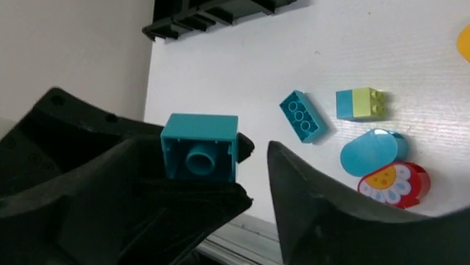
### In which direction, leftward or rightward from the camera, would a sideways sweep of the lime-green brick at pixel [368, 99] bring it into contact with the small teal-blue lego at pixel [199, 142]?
leftward

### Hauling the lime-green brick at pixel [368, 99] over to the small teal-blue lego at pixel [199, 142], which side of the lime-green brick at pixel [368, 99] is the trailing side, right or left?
right

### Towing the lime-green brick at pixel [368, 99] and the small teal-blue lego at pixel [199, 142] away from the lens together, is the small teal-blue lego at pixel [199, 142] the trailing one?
yes

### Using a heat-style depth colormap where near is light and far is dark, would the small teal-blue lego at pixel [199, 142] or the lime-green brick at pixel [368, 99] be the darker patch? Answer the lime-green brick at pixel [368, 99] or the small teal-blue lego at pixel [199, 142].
the lime-green brick

